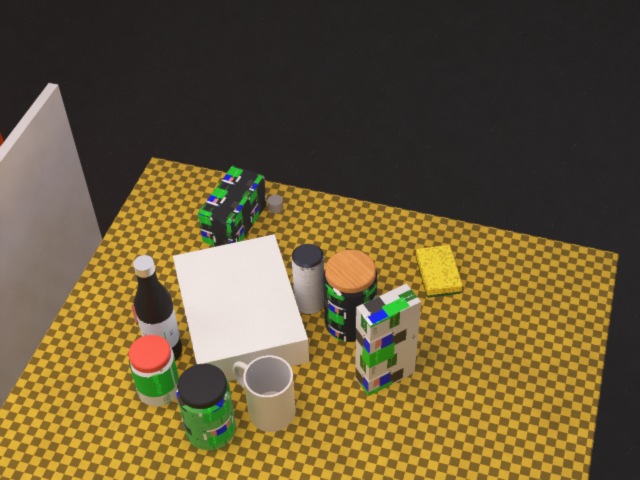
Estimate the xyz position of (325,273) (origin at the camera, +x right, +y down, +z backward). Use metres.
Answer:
(0.009, 0.054, -1.561)

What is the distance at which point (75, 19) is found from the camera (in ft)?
11.630

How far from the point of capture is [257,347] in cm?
155.2

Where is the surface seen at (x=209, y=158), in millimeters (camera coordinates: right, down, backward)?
(-348, -257, -3044)

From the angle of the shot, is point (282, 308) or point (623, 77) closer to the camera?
point (282, 308)

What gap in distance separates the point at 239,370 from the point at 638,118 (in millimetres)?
2033

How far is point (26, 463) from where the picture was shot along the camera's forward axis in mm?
1498

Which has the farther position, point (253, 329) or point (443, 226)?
point (443, 226)

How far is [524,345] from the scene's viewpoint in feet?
5.334

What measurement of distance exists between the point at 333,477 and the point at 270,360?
202 millimetres

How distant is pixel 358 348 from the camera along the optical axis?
4.964ft

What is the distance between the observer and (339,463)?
4.880ft

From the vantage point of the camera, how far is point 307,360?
1.606 m

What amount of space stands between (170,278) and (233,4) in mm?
2078

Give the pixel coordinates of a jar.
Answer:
(347, 291)

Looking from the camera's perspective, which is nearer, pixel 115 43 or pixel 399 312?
pixel 399 312

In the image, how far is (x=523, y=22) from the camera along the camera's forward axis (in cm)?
347.9

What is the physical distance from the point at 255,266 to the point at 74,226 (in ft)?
1.965
